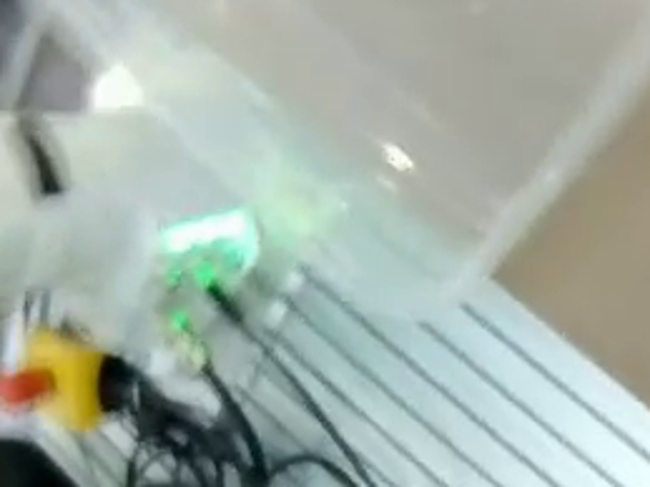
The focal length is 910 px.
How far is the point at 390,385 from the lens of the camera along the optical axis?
2.048 ft

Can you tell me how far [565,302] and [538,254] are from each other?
2.6 centimetres

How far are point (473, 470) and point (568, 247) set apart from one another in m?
0.230

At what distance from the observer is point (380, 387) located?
628 mm

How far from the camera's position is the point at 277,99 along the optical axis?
20.03 inches

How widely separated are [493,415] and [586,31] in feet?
0.890

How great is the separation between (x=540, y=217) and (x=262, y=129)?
0.582 feet

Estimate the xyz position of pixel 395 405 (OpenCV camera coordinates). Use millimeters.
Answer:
(48, 112, 621)

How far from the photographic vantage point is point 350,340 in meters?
0.643

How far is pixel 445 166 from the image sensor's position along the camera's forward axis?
1.466ft

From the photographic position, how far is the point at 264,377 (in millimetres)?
670

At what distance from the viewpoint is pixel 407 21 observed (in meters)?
0.456

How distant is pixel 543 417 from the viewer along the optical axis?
54.8cm

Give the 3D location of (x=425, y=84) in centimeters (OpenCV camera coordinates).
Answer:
(4.9, -8.1, 45.2)

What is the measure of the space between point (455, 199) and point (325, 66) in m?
0.107

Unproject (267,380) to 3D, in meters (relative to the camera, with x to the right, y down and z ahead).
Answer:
(-0.043, 0.101, 0.670)

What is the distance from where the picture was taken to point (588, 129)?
39.9 cm

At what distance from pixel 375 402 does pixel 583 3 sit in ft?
1.091
